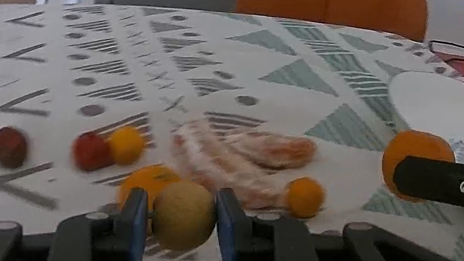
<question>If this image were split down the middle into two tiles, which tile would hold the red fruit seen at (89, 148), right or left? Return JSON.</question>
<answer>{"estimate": "left"}</answer>
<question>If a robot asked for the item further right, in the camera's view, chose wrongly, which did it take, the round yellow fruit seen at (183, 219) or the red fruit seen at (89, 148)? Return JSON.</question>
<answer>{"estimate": "the red fruit"}</answer>
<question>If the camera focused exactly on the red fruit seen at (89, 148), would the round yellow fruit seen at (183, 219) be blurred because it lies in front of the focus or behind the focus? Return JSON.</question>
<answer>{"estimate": "in front of the focus"}</answer>
